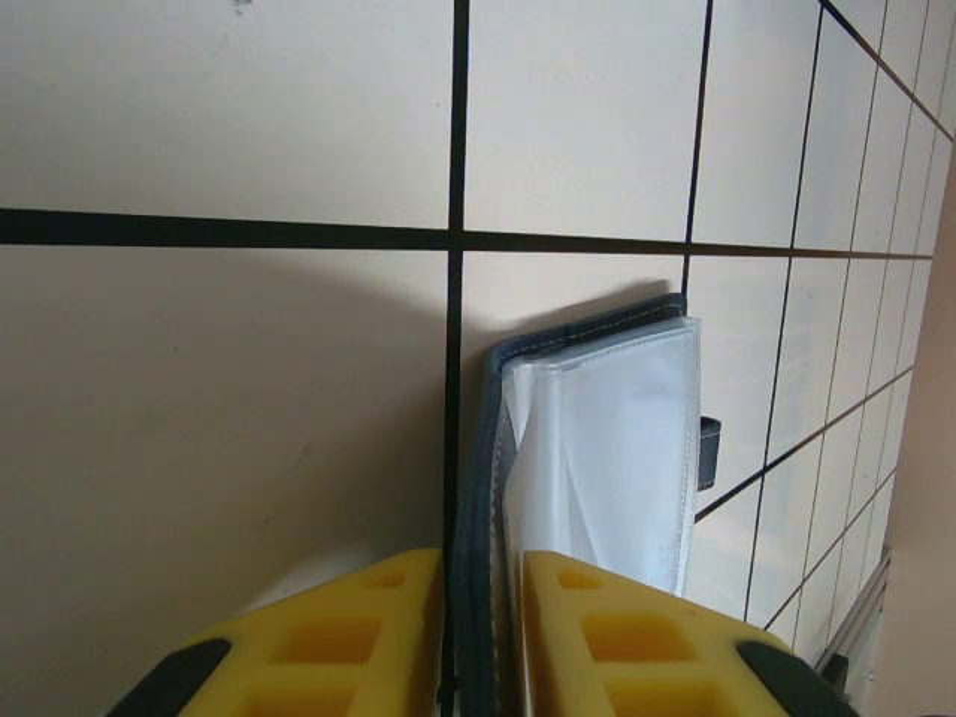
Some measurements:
can u tell if the dark blue wallet at pixel (599, 433) is left or right of gripper
1) left
2) right
2
Approach-axis distance from fingertips to the dark blue wallet at pixel (599, 433), please.
1) 31 millimeters
2) 52 millimeters
2
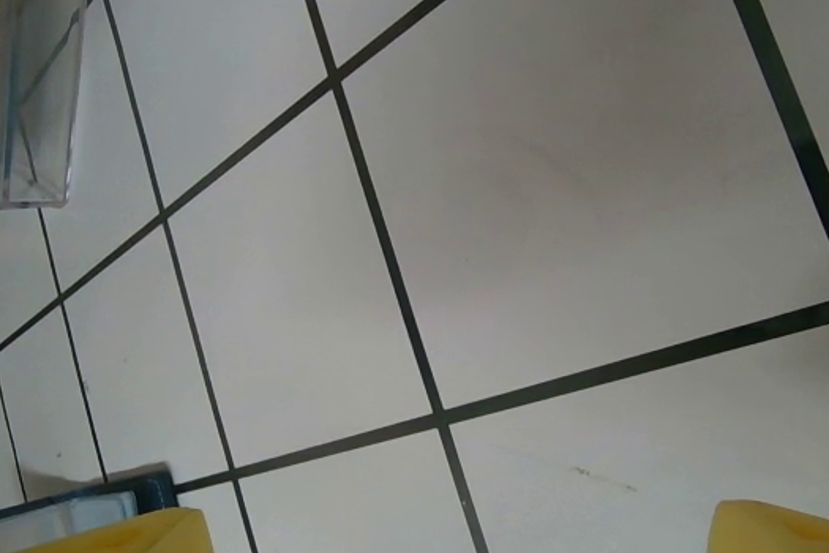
can u tell if the holder at pixel (11, 71) is left or right of gripper
1) right
2) left
2
Approach-axis distance from fingertips to the holder at pixel (11, 71), please.
1) 122 millimeters
2) 75 millimeters
3) 46 millimeters
4) 200 millimeters
4
